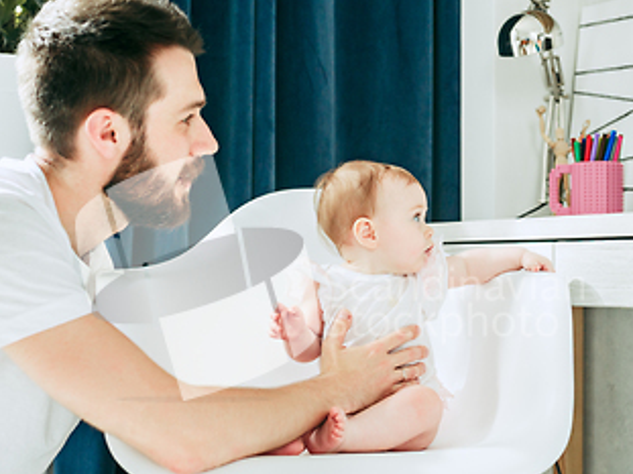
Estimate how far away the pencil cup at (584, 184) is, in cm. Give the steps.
Endpoints: (549, 187), (623, 187)
Physical span: about 13.9 cm
Span in pixels = 623 - 549 = 74 px
Focal length: about 820 px
Distance = focal length * physical span / span in pixels = 820 * 13.9 / 74 = 154.0 cm
